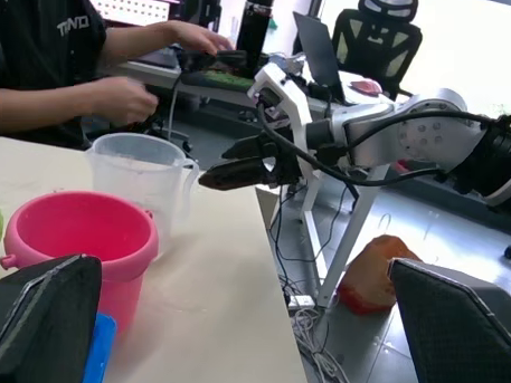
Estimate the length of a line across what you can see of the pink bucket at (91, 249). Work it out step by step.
Actual span ~ 10.5 cm
Edges: (20, 208), (142, 278)
Span in pixels = sqrt((142 - 20)**2 + (278 - 208)**2) = 141 px
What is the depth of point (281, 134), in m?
0.462
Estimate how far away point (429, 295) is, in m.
0.085
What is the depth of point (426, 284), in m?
0.087
